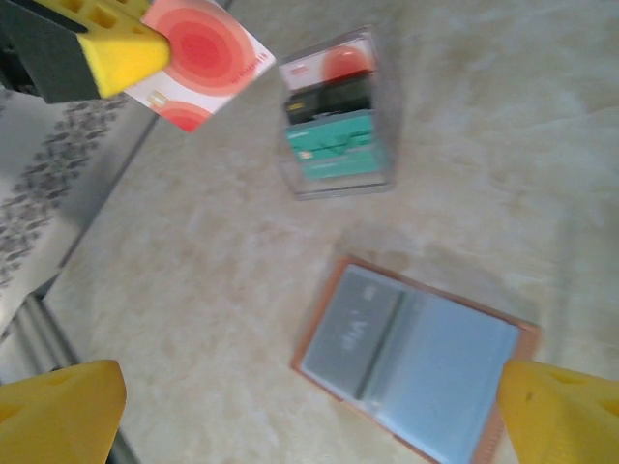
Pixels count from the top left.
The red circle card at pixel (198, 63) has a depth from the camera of 189 millimeters.
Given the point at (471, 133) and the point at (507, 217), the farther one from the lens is the point at (471, 133).
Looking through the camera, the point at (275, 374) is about 327 millimeters away.
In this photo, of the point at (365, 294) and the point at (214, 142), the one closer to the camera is the point at (365, 294).
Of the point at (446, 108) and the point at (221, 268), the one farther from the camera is the point at (221, 268).
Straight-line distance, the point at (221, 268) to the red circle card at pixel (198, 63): 261 millimeters.
